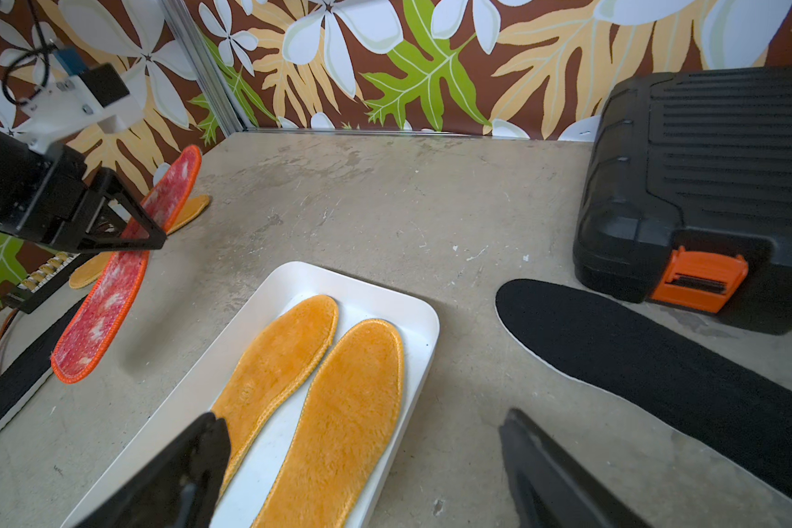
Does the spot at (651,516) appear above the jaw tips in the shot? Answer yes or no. no
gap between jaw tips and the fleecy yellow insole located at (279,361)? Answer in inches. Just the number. 8.3
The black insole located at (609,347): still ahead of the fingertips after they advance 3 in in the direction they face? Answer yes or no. yes
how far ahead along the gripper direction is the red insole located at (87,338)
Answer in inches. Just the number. 6.2
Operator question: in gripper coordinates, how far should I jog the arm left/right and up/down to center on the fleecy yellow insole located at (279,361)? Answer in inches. left by 3.0 and down by 4.9
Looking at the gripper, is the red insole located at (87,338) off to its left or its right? left
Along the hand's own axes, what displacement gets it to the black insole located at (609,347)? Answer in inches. right by 7.6, down by 3.2 and forward by 4.8
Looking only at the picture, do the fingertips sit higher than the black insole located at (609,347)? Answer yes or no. no
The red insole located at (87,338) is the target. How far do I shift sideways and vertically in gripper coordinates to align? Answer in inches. left by 9.9 and down by 4.1
